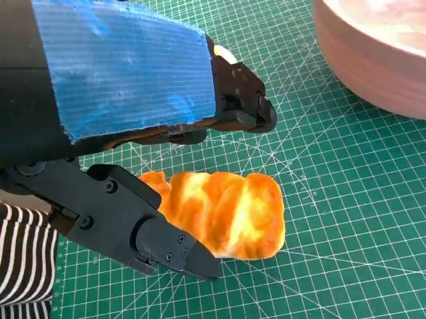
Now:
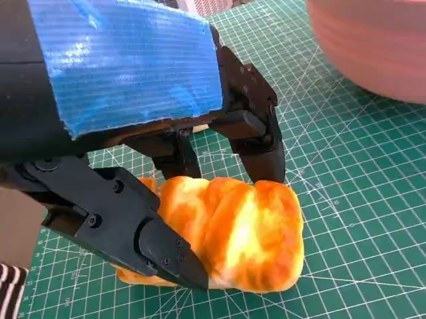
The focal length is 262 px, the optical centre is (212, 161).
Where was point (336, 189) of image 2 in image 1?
[316, 181]
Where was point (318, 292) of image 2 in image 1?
[291, 263]
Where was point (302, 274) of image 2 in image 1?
[281, 249]
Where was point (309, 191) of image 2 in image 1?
[294, 182]
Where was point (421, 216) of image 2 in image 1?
[377, 210]
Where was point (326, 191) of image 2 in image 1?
[308, 182]
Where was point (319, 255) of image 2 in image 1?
[296, 235]
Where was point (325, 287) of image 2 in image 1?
[297, 259]
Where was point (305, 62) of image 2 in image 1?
[305, 48]
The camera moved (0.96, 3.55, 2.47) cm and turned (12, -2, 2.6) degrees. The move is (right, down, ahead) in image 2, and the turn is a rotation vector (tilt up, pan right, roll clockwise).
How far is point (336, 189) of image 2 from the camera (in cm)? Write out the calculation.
Same point in image 1: (316, 181)
Lens distortion: small
Corrected for the turn = (316, 181) rotated by (-12, 2, -2.6) degrees = (333, 233)
Parallax in y = 233 - 189 = 44 px
Pixels from centre = 233 - 161 = 72 px
Depth = (focal length × move down - pixels from centre × move ahead) / parallax = (262 × 3.55 - 72 × 2.47) / 44 = (930.1 - 177.84) / 44 = 752.26 / 44 = 17.1 cm
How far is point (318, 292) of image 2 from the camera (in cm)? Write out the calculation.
Same point in image 1: (291, 263)
Lens distortion: small
Corrected for the turn = (291, 263) rotated by (-12, 2, -2.6) degrees = (317, 330)
Parallax in y = 330 - 292 = 38 px
Pixels from centre = 330 - 161 = 169 px
Depth = (focal length × move down - pixels from centre × move ahead) / parallax = (262 × 3.55 - 169 × 2.47) / 38 = (930.1 - 417.43) / 38 = 512.67 / 38 = 13.5 cm
